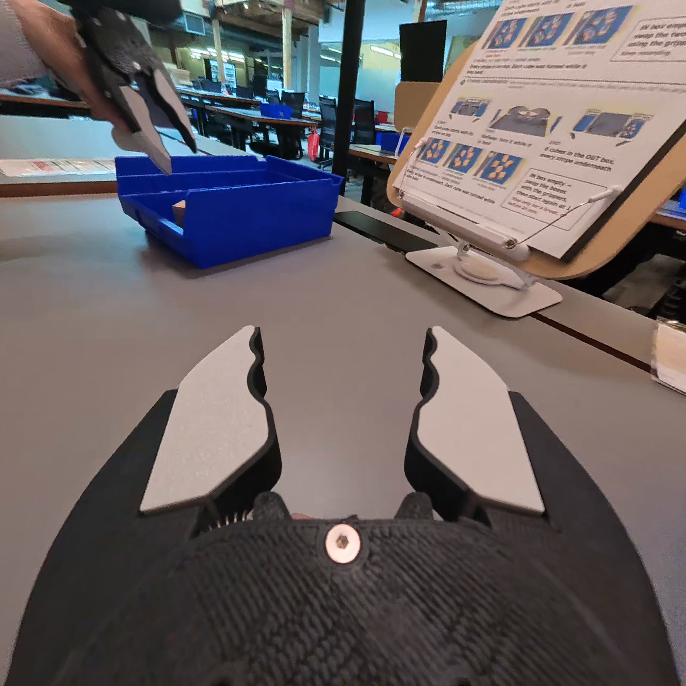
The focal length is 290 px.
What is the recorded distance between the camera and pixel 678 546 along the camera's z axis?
7.38 inches

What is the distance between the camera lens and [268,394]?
24.5 centimetres

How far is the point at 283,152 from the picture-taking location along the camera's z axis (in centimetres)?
312.6

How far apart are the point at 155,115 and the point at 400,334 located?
1.483 feet

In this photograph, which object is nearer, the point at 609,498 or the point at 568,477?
the point at 568,477

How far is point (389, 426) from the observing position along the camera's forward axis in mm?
235

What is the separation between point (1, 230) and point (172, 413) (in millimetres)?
594

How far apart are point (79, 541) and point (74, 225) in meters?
0.604

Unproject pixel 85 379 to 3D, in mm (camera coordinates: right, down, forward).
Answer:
(-210, 30, 235)

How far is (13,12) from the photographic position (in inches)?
10.99

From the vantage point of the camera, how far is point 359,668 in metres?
0.038

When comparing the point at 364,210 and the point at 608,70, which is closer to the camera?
the point at 608,70

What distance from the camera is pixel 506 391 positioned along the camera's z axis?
88mm

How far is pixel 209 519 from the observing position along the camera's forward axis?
0.201 ft

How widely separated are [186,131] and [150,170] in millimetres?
103

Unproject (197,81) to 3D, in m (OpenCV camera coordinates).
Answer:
(-2.360, -4.220, 4.653)

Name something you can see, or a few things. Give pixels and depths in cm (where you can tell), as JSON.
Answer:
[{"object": "white stand", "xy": [493, 286], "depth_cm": 46.2}, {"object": "instruction board", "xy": [538, 130], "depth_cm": 32.4}, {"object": "cube", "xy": [179, 212]}, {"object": "paper sheet", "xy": [55, 165], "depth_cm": 66.4}, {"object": "grey table", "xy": [111, 316], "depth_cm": 30.2}]

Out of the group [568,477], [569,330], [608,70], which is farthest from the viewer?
[569,330]
